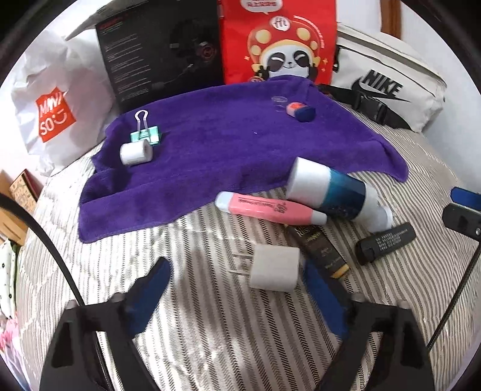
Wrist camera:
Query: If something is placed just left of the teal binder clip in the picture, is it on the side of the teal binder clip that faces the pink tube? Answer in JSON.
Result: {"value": "no"}
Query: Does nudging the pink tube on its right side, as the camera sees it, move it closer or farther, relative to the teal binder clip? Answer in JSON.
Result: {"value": "closer"}
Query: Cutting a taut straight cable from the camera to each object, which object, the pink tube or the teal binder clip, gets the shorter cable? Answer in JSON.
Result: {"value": "the pink tube"}
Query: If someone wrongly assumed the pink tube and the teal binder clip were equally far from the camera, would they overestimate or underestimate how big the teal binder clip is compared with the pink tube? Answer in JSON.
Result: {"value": "underestimate"}
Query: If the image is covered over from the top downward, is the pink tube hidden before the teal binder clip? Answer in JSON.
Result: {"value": "no"}
